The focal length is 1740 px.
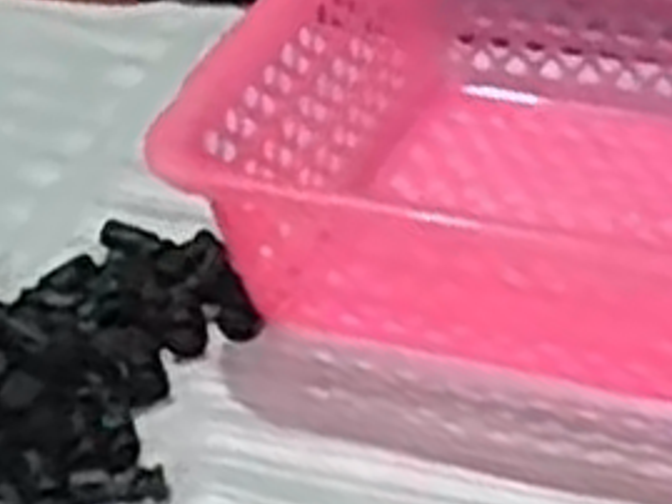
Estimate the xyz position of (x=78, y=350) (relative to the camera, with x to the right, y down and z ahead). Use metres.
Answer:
(-0.079, 0.030, 0.543)

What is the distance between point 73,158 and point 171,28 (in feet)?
0.290

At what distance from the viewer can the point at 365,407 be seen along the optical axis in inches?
21.09

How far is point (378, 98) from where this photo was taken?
0.626 metres

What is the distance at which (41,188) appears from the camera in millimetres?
653

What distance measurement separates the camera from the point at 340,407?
53.7 cm

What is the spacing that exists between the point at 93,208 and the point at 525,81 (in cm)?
16.7

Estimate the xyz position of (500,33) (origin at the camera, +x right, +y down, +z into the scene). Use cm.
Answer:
(6.2, -8.2, 64.6)

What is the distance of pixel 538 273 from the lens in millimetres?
561

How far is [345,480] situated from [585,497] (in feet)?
0.230

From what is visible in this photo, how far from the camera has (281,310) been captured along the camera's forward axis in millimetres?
558

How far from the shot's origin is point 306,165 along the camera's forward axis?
1.953 feet

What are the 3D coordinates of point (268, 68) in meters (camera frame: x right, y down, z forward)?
(-0.023, -0.062, 0.590)

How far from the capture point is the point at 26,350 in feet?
1.754

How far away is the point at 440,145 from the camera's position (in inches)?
24.64
